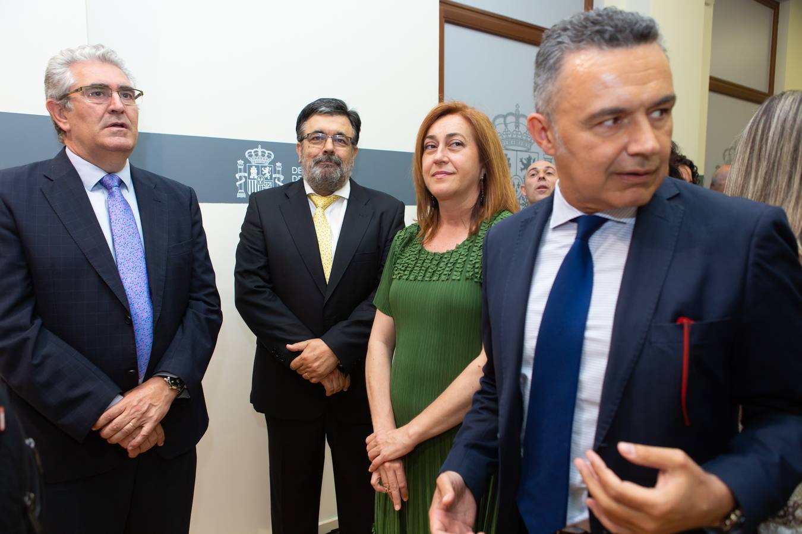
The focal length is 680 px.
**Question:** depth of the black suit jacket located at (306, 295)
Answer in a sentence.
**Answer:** The black suit jacket located at (306, 295) lies at roughly 5.7 feet from the camera.

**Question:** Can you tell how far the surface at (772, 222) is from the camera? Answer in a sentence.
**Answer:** The surface at (772, 222) appears at a camera distance of 2.8 feet.

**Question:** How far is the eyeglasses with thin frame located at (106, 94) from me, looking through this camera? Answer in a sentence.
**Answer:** The photo places the eyeglasses with thin frame located at (106, 94) at a depth of 4.7 feet.

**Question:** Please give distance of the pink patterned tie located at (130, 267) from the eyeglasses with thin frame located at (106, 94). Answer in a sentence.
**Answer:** The pink patterned tie located at (130, 267) and the eyeglasses with thin frame located at (106, 94) sit about 1.2 feet from each other.

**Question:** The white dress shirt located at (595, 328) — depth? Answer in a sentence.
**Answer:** The photo places the white dress shirt located at (595, 328) at a depth of 3.0 feet.

